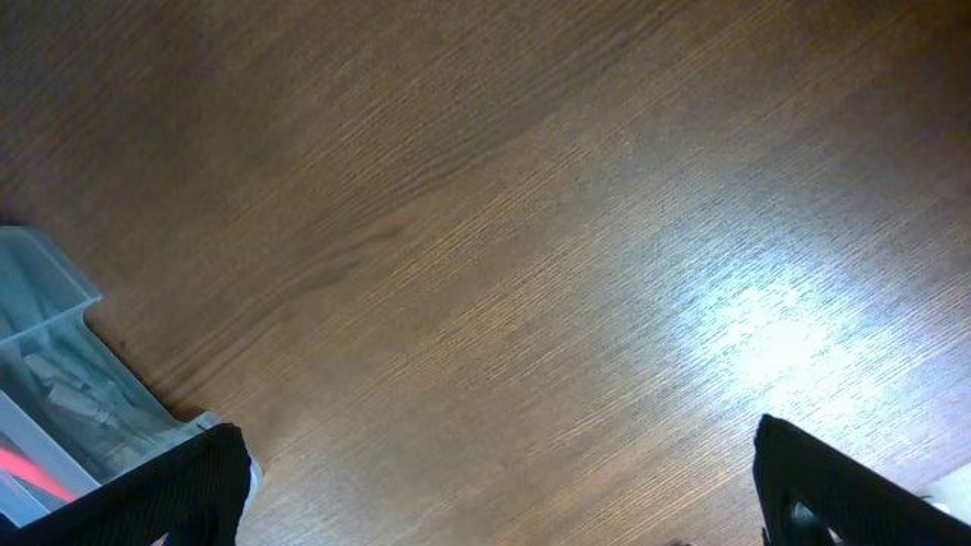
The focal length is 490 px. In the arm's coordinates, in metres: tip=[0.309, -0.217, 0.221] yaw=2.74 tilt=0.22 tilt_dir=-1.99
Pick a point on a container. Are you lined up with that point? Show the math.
Container: pixel (85, 423)
Going straight down, the gripper lands at: (481, 251)
Error right in the picture: about -0.265 m
Error up in the picture: about -0.113 m
Picture right, in the arm's axes = (cos(yaw), sin(yaw)) = (cos(2.74), sin(2.74)) = (-0.920, 0.391)
Picture up, in the arm's axes = (-sin(yaw), cos(yaw)) = (-0.391, -0.920)
Move = error right * picture right + error up * picture up = -0.265 * (-0.920, 0.391) + (-0.113) * (-0.391, -0.920) = (0.288, 0.000) m
New position = tip + move = (0.309, -0.217) + (0.288, 0.000) = (0.597, -0.217) m
Distance to move = sqrt(0.288^2 + 0.000^2) = 0.288 m
Lined up (within 0.02 m)? 0.288 >= 0.02, so no
